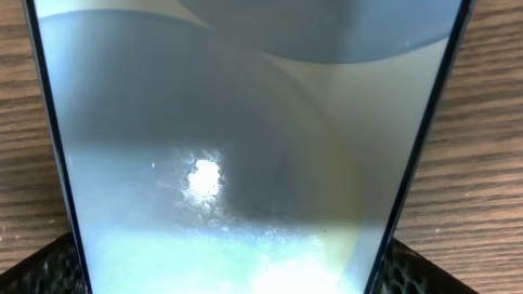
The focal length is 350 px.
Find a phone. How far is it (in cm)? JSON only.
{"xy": [245, 52], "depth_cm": 6.1}
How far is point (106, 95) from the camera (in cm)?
6.5
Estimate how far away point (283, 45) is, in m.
0.06
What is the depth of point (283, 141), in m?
0.07
